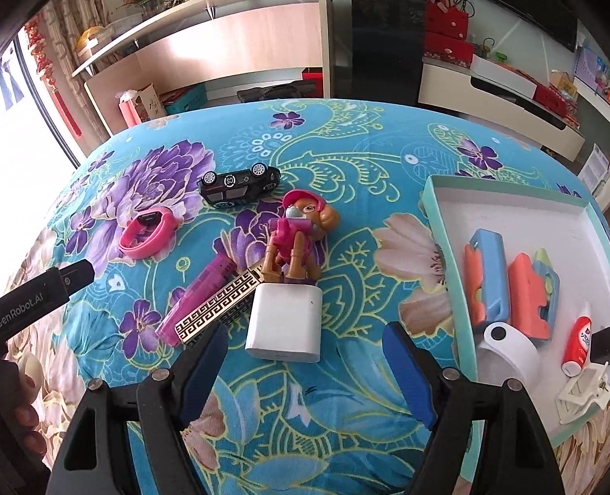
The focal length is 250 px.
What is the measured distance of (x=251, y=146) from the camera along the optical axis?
25.8cm

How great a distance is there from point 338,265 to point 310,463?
0.447 feet

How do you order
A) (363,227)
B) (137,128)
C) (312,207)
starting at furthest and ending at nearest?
(137,128)
(363,227)
(312,207)

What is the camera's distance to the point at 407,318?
14.7cm

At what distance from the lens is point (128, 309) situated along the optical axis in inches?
6.32

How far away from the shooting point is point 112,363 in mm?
134

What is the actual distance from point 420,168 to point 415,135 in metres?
0.063

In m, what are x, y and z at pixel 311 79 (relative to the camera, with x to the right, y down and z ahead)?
(0.038, -0.907, 1.095)

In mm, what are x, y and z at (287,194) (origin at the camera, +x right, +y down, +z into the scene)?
(-12, -38, 172)

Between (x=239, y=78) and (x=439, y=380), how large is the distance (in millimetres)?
1759

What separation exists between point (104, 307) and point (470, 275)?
302 millimetres

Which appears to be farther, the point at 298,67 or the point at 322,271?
the point at 298,67

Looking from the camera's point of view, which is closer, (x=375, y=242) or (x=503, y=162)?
(x=375, y=242)

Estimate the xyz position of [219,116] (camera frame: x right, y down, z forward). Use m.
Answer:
(-0.130, -0.204, 0.321)

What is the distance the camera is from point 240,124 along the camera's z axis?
0.292m

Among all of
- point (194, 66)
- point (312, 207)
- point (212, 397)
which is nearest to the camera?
point (212, 397)

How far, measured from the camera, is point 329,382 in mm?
129

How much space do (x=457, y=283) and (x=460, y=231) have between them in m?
0.070

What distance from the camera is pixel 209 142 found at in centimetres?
28.0

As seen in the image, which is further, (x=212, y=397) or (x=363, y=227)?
(x=363, y=227)

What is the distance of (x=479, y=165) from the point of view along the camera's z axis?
0.222m

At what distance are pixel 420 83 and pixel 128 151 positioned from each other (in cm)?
120.7

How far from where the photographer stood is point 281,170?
0.766 ft
